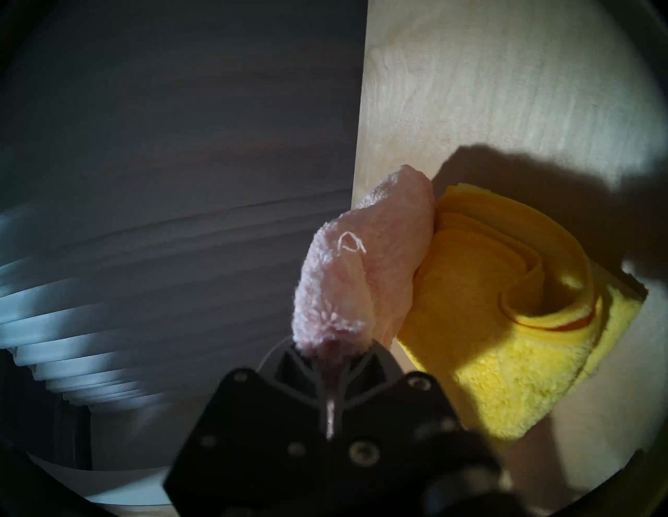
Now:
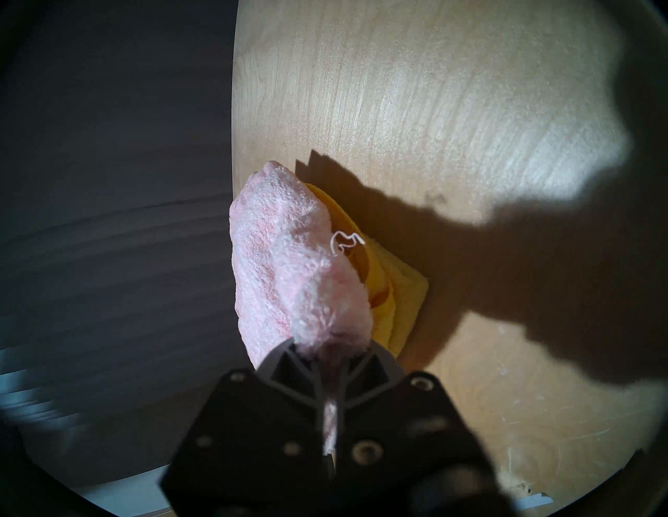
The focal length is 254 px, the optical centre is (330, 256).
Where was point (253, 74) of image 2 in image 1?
[398, 67]
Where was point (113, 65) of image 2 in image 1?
[214, 66]
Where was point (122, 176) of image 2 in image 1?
[229, 176]
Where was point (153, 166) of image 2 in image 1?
[258, 167]
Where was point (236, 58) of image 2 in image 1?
[369, 51]
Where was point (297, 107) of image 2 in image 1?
[471, 100]
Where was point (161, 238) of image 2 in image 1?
[263, 235]
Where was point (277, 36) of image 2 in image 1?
[439, 26]
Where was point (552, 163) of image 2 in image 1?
out of view
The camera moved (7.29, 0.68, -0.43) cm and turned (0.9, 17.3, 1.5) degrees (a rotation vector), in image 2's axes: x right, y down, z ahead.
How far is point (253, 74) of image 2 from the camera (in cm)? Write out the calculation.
In image 1: (398, 67)
Lens distortion: too large to triangulate
Depth by eye ~ 24.9 cm
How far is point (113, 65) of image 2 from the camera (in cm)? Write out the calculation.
In image 1: (214, 66)
Lens distortion: too large to triangulate
Depth by eye ~ 51.5 cm
